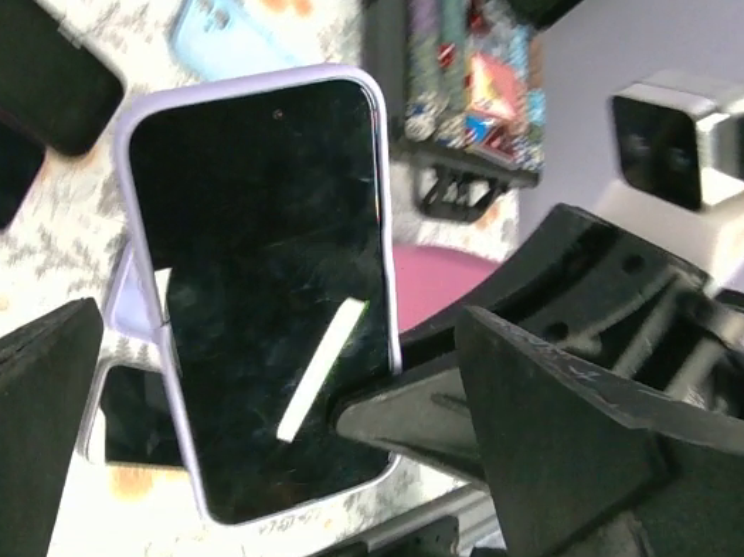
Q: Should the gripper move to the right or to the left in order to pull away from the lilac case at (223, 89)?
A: right
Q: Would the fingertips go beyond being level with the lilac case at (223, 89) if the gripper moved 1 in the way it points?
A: no
